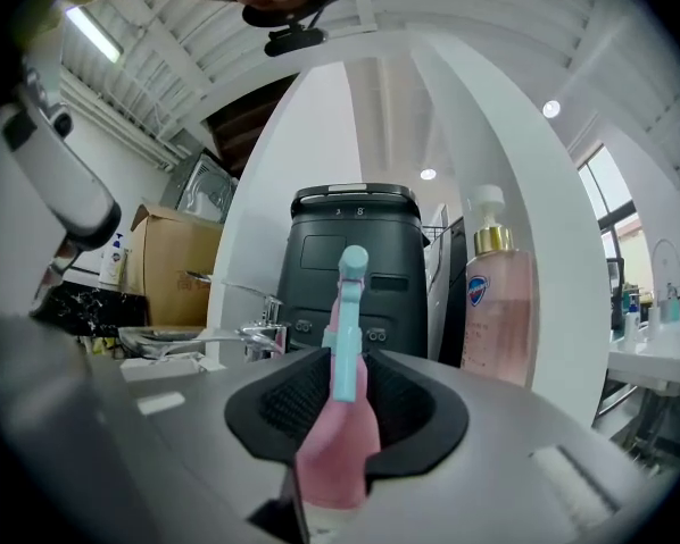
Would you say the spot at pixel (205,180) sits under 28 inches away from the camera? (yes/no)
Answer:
No.
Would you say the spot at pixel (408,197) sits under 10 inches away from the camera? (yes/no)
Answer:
No.
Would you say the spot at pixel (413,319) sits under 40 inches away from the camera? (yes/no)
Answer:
Yes.
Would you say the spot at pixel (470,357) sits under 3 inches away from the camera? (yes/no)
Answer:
No.
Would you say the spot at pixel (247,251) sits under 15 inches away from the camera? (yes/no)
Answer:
No.
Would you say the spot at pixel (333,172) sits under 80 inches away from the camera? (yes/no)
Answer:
Yes.
